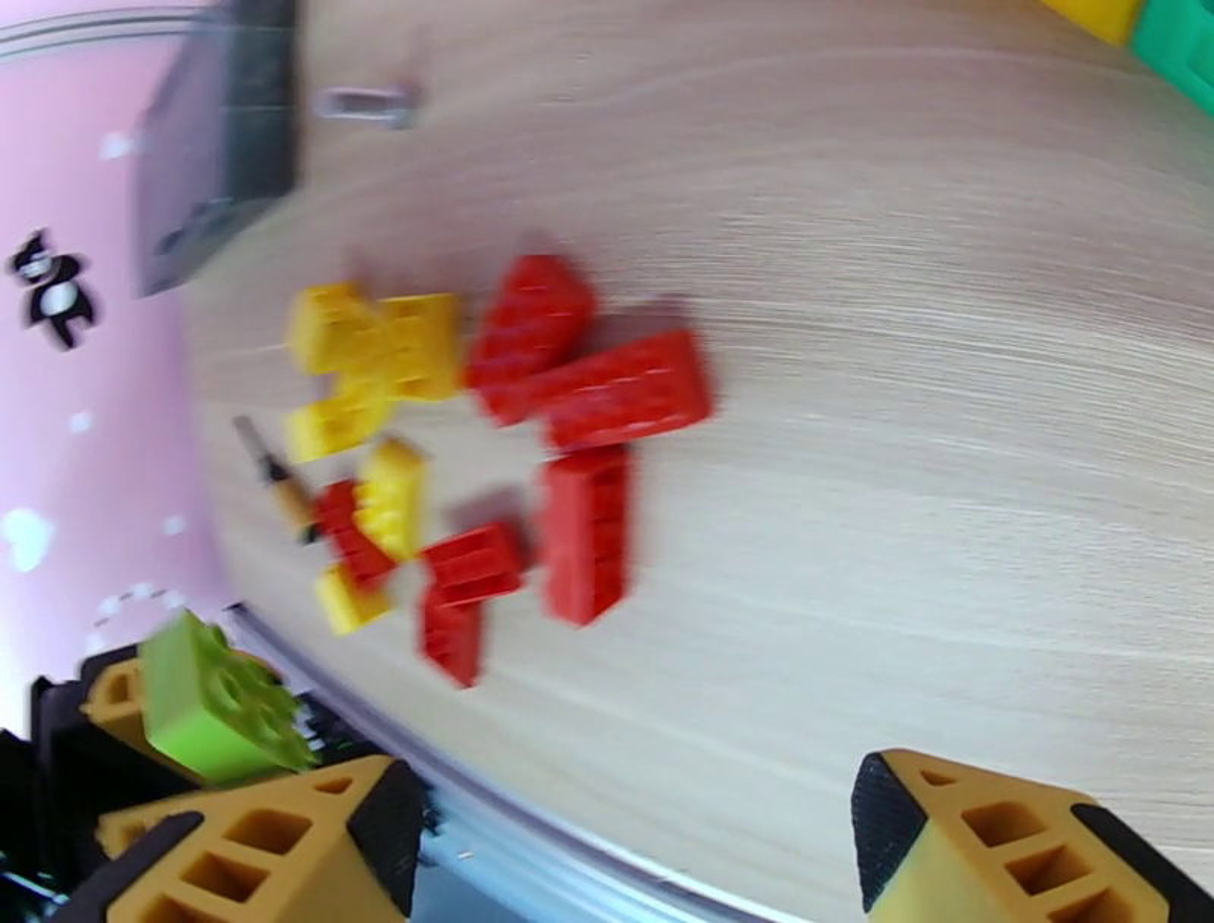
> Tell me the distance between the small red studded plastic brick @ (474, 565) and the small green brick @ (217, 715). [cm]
It comes to 18.1 cm.
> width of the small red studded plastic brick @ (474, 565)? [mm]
roughly 31 mm
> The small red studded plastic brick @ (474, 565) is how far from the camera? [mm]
Maybe 285 mm.
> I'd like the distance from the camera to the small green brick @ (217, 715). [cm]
Roughly 10.6 cm.
